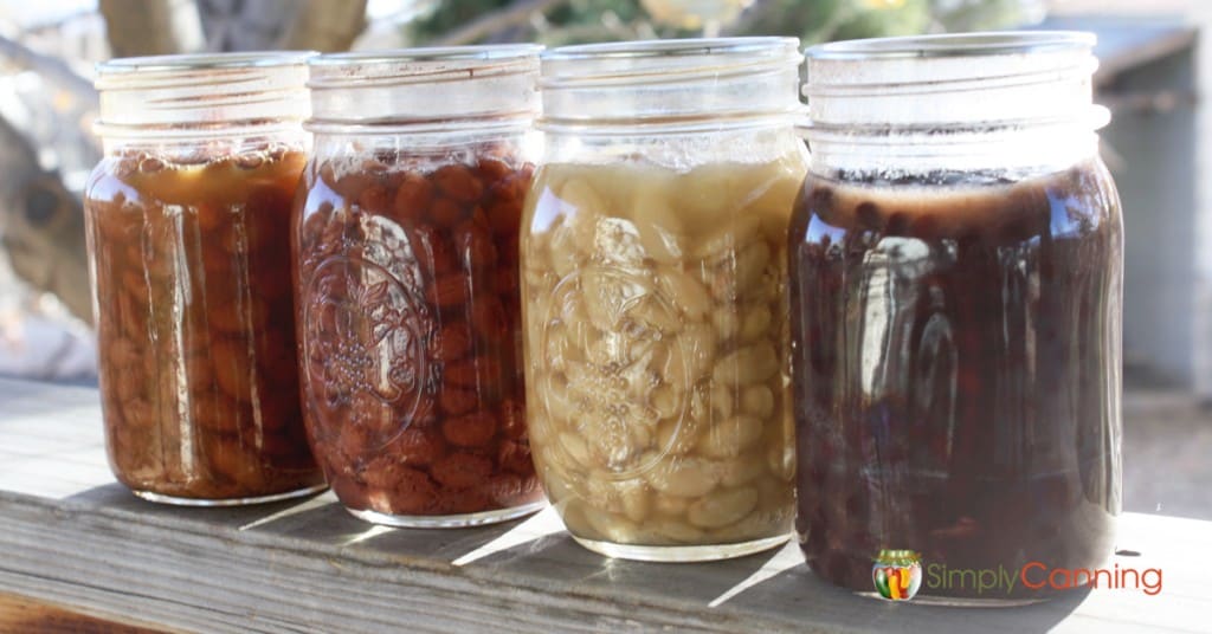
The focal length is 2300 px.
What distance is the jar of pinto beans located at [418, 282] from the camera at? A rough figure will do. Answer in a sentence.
It's roughly 598 mm from the lens.
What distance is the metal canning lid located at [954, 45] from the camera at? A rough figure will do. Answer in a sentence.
It's roughly 520 mm from the lens.
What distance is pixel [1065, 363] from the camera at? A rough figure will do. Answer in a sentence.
It's roughly 528 mm from the lens.
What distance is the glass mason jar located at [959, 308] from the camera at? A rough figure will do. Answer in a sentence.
It's roughly 520 mm from the lens.
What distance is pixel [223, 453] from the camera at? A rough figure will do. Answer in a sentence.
It's roughly 649 mm from the lens.
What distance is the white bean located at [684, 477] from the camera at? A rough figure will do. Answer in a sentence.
It's roughly 568 mm from the lens.
